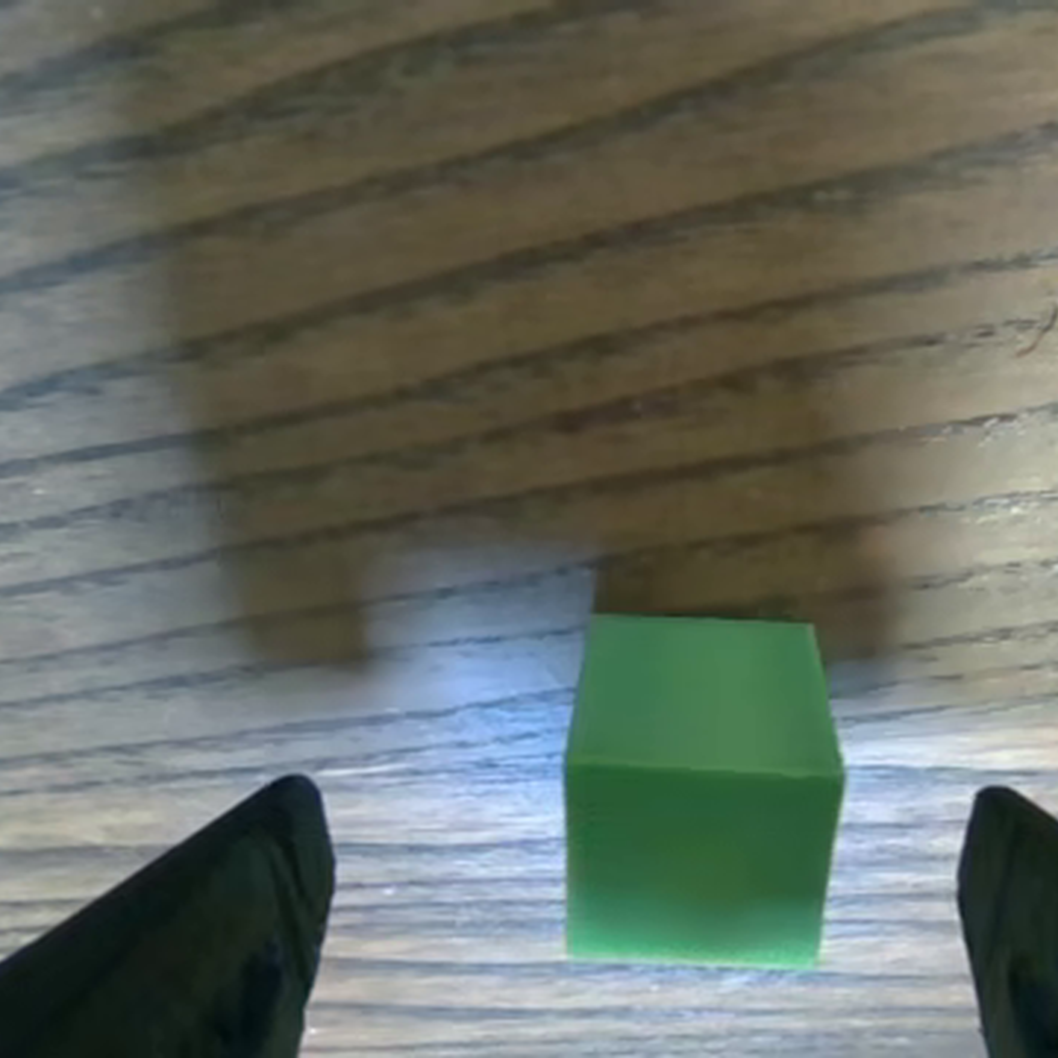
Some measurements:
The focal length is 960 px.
How wide should I open the fingers to get around the green cube located at 703,786 (inches)? No need to be exact. Don't use digits.
one inch
